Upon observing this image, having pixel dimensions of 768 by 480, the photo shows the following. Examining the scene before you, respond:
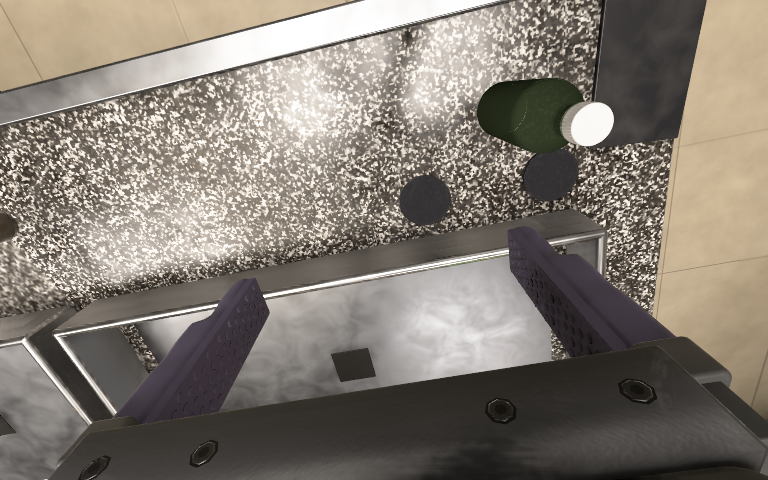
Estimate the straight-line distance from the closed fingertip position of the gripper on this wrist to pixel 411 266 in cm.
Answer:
30.8

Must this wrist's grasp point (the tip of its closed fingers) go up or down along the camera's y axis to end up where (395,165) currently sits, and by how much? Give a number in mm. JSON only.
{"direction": "up", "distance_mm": 122}

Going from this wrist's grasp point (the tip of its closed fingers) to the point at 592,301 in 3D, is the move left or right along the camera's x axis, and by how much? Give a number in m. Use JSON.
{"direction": "right", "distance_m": 0.056}

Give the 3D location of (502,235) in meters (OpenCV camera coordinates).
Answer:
(0.166, -0.006, 0.478)

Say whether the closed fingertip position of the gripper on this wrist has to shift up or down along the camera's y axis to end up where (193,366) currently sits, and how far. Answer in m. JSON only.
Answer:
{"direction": "down", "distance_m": 0.023}

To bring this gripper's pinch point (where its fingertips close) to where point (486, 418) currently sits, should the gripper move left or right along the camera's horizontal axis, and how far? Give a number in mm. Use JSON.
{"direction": "right", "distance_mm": 17}

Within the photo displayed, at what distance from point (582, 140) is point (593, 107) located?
0.078ft

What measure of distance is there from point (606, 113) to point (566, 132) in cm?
2.8

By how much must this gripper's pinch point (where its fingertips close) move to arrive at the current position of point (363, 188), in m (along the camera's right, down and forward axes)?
(-0.029, -0.091, 0.353)

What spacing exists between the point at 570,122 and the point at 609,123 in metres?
0.03

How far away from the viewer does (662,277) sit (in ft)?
5.37

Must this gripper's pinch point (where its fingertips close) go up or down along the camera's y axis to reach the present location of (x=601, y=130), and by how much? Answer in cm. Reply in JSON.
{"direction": "up", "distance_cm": 9.8}

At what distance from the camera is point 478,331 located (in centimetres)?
60.9

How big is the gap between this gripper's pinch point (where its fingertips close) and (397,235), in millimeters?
384

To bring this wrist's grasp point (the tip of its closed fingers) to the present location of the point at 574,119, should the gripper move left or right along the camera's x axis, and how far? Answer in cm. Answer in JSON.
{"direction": "right", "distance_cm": 14.4}

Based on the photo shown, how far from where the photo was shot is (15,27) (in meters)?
1.24

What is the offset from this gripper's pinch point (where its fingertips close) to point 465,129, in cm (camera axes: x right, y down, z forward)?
(11.3, -16.7, 31.9)

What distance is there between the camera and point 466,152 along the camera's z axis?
48.3 centimetres

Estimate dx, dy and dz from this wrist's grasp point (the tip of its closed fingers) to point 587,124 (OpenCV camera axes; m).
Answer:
(0.155, -0.102, 0.107)

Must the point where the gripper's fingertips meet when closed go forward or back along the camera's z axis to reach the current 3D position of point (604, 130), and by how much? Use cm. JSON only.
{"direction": "forward", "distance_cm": 10.8}
